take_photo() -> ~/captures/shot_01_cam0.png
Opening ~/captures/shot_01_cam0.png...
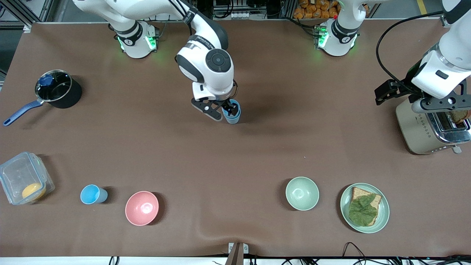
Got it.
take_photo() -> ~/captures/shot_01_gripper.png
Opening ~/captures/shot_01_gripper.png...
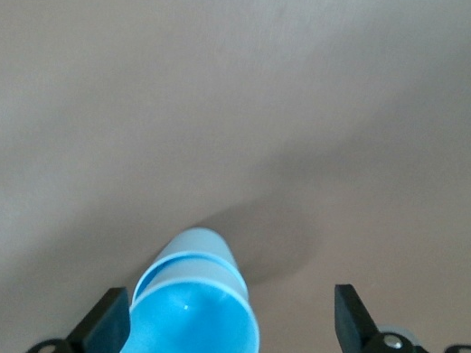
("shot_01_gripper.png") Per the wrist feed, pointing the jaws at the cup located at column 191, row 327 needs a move down.
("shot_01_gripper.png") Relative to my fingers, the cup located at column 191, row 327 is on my left.
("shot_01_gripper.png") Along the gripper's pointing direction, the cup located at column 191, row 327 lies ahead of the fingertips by 3 inches.
